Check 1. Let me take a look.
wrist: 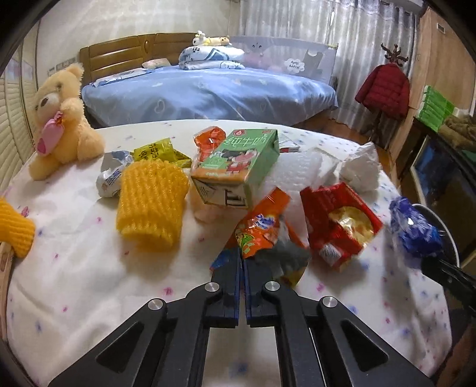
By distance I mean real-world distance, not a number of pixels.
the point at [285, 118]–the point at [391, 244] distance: 76.5 centimetres
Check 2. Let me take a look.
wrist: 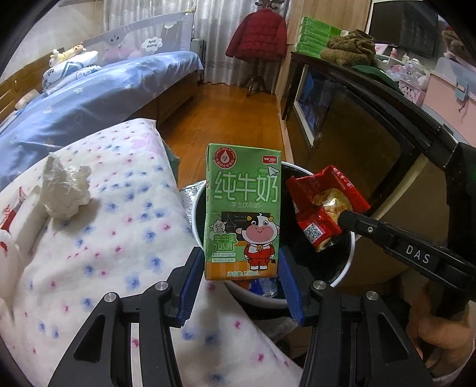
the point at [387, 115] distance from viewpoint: 22.6 centimetres
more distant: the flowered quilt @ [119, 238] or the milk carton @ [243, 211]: The flowered quilt
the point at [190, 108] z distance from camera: 141.0 centimetres
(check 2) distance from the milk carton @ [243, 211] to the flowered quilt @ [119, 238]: 11.9 centimetres
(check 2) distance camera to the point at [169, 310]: 6.3 centimetres
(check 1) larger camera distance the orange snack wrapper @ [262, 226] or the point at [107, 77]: The point at [107, 77]
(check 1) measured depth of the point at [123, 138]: 29.2 centimetres
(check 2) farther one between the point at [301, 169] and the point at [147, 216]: The point at [301, 169]
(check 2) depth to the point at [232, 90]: 188.7 centimetres
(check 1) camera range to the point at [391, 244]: 17.0 centimetres
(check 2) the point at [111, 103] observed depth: 51.1 centimetres
